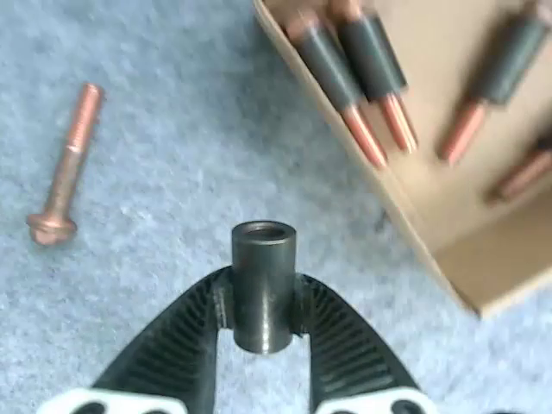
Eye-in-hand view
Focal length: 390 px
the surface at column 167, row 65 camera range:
17.2 cm.
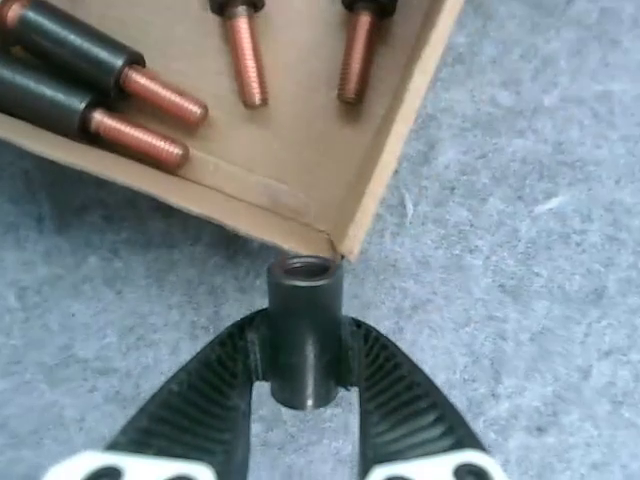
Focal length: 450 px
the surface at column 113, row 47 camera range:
14.4 cm.
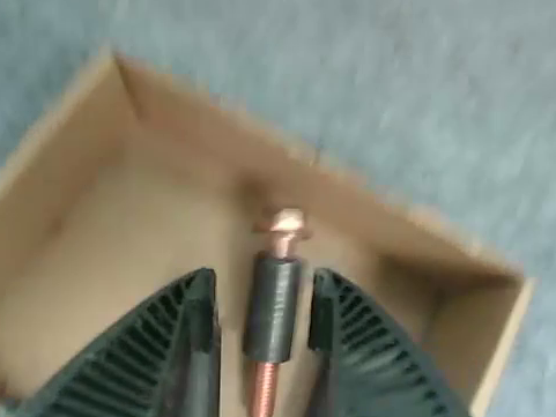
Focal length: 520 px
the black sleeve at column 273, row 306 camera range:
18.2 cm.
